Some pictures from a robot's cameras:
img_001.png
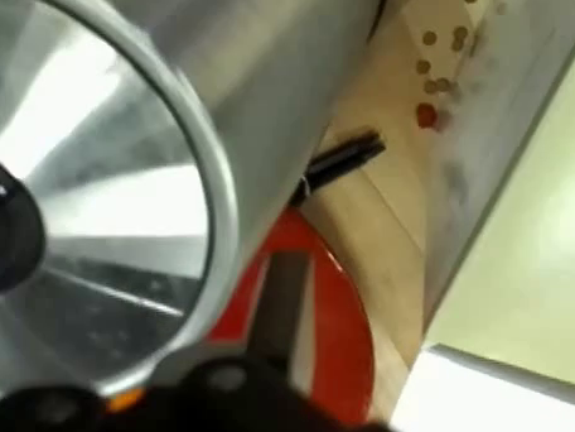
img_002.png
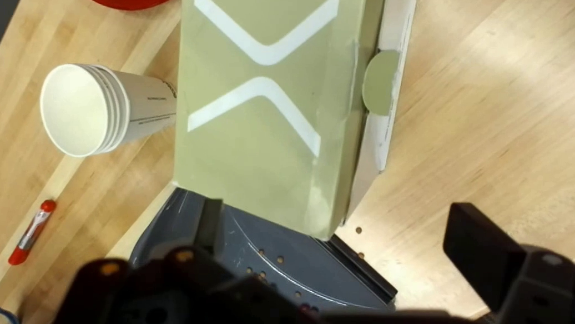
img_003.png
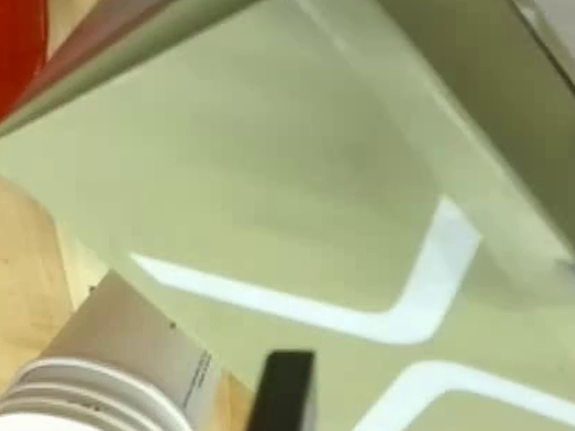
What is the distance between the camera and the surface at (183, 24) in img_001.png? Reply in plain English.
Maybe 19.3 centimeters.
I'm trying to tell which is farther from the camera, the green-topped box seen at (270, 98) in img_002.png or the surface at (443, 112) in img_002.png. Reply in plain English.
The surface at (443, 112) in img_002.png sits farther back.
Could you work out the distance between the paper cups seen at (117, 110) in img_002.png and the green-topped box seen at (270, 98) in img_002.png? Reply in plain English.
Around 17.9 centimeters.
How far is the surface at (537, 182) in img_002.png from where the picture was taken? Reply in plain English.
Depth: 32.2 centimeters.
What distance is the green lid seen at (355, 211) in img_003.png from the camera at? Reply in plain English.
Roughly 18.5 centimeters from the viewpoint.
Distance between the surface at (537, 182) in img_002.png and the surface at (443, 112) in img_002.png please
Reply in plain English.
About 8.7 centimeters apart.
